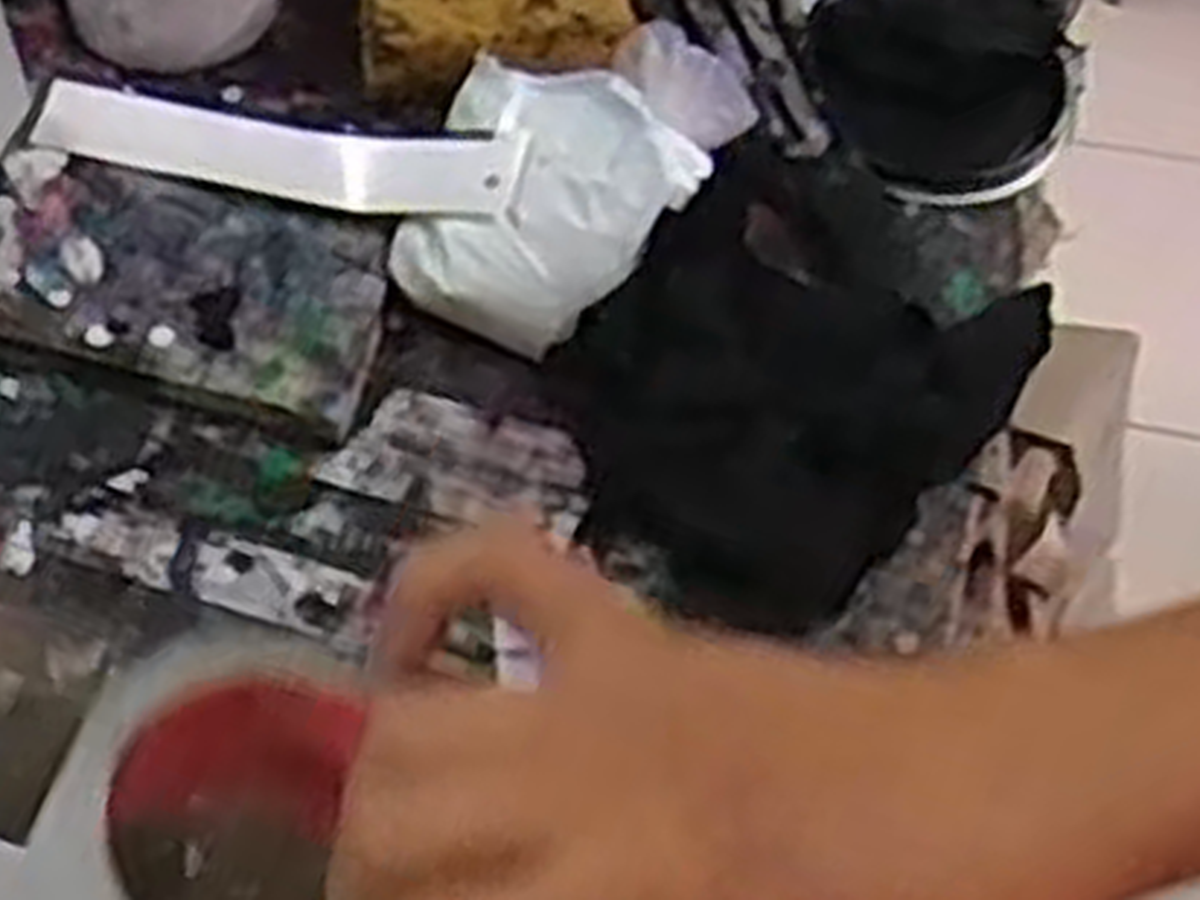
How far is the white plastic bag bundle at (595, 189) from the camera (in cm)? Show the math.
Edges: (673, 23), (431, 316)
True size ≈ 12.8 cm
Apparent size = √((673 - 431)² + (316 - 23)²) = 380 px
Focal length ≈ 1880 px
Depth = focal length · true size / apparent size = 1880 · 12.8 / 380 = 63.3 cm
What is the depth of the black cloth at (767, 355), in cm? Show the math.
Edges: (888, 203), (605, 553)
True size ≈ 14.6 cm
Apparent size = √((888 - 605)² + (553 - 203)²) = 450 px
Depth = focal length · true size / apparent size = 1880 · 14.6 / 450 = 61.0 cm
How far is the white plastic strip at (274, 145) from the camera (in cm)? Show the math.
Edges: (31, 126), (517, 182)
True size ≈ 17.1 cm
Apparent size = √((517 - 31)² + (182 - 126)²) = 489 px
Depth = focal length · true size / apparent size = 1880 · 17.1 / 489 = 65.7 cm
